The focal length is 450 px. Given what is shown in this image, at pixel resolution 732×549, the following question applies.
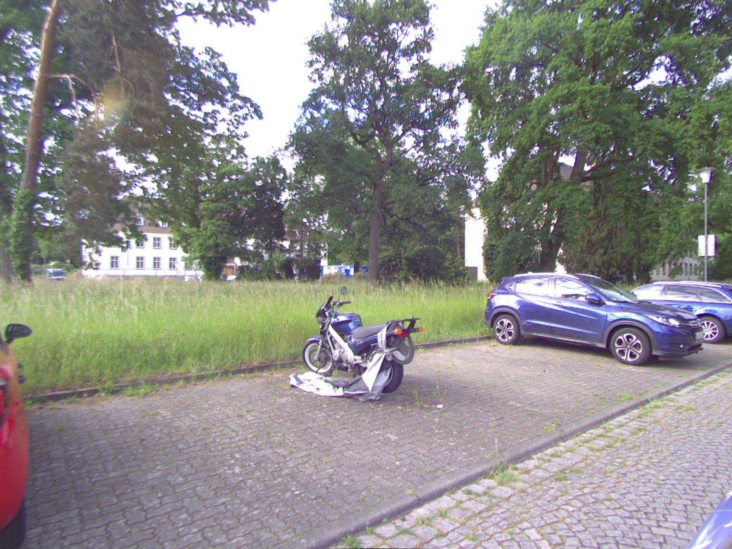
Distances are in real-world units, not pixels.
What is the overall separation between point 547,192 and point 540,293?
65.1 feet

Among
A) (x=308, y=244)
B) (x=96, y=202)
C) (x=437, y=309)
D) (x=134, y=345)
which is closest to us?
(x=134, y=345)

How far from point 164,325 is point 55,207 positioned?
18592 mm

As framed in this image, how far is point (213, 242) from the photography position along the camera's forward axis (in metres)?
47.9

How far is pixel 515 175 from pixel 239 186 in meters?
30.4

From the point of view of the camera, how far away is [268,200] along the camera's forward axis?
165 ft

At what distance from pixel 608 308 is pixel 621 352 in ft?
2.69

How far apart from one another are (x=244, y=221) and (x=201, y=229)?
25.3 feet

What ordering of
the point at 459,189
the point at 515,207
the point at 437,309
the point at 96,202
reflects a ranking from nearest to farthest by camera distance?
the point at 437,309 < the point at 96,202 < the point at 459,189 < the point at 515,207

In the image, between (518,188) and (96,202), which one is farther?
(518,188)

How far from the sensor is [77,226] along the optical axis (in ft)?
59.7

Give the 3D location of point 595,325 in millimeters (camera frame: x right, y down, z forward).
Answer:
(4380, 927, 8546)

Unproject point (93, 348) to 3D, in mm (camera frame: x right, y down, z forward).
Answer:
(-3772, 992, 6421)

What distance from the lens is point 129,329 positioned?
682 centimetres

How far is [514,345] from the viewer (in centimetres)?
983

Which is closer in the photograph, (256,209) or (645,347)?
(645,347)

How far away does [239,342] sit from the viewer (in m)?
7.51

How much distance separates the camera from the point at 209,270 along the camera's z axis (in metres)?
51.6

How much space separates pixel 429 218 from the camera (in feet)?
104

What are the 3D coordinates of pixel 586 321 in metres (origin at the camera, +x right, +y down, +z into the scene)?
(4.26, 0.88, 8.67)

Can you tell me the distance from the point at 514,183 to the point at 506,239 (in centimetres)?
480

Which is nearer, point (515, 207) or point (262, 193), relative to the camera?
point (515, 207)

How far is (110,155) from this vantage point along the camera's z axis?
1988 centimetres
